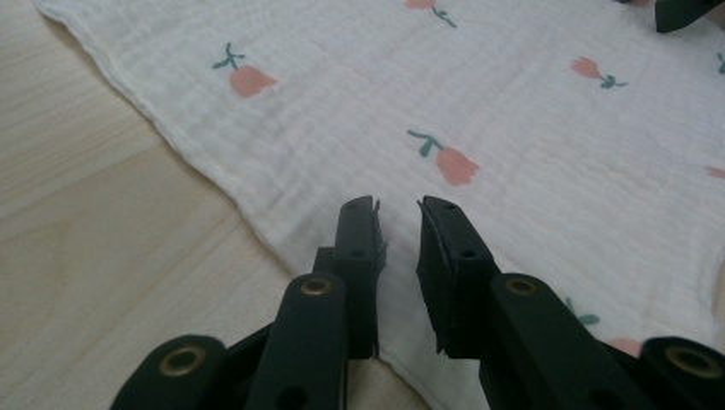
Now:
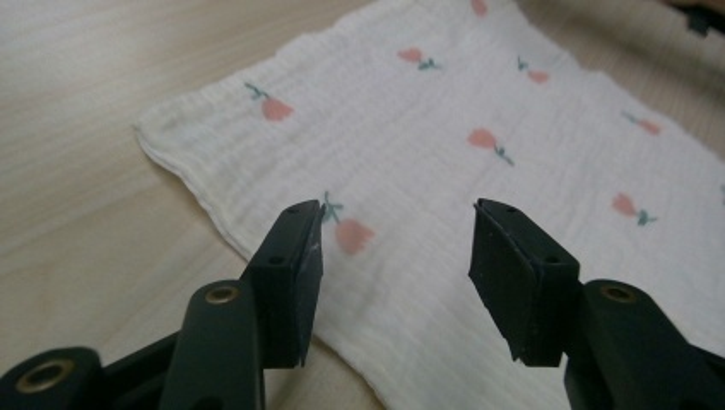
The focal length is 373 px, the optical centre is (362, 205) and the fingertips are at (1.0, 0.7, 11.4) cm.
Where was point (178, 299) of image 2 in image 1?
[208, 265]
